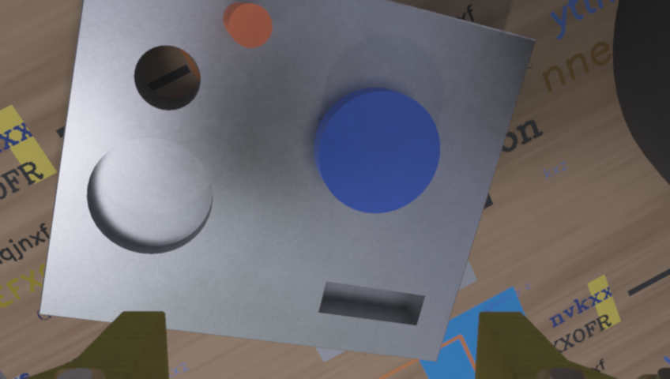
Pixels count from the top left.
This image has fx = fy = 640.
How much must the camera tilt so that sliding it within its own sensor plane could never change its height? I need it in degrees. 20 degrees
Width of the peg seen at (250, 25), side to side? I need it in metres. 0.009 m
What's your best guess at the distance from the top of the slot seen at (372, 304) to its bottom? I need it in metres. 0.011 m
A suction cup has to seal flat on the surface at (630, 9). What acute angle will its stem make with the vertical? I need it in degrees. 71 degrees
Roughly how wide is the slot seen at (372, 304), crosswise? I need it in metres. 0.011 m
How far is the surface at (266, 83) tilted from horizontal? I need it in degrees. 0 degrees
